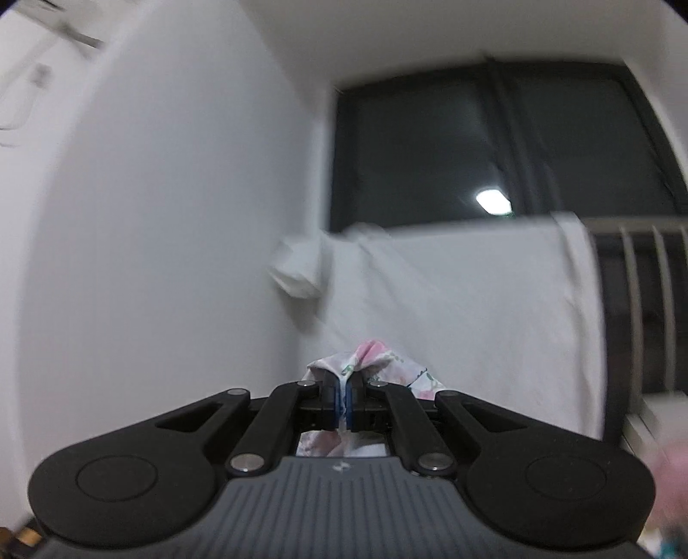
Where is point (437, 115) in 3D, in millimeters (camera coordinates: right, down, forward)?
(341, -657, 1037)

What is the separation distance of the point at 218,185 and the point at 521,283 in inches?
30.20

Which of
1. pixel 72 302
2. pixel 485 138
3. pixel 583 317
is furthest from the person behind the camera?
pixel 485 138

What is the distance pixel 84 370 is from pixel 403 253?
779 mm

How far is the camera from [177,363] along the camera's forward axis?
0.570 metres

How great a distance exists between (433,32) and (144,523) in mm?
1355

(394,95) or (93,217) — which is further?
(394,95)

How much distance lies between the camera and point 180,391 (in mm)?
568

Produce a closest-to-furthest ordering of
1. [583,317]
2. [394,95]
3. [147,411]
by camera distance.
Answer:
[147,411]
[583,317]
[394,95]

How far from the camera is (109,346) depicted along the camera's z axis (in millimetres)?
430

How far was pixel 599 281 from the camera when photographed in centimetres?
60.8

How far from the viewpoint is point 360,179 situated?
1.110 metres

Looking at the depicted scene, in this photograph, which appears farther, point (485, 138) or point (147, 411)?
point (485, 138)

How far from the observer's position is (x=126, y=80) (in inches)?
16.09

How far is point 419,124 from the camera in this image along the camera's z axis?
1062mm

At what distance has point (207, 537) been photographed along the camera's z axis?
0.114ft

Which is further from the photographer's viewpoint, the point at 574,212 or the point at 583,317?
the point at 574,212

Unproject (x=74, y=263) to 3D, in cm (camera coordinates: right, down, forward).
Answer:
(-43.5, -4.4, 37.3)

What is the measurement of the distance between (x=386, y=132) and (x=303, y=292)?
69.9 centimetres

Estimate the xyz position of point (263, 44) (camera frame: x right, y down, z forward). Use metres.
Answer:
(-0.271, -0.811, 0.793)

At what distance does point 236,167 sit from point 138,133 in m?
0.299

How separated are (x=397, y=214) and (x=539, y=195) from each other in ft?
1.582

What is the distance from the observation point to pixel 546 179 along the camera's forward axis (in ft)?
2.771
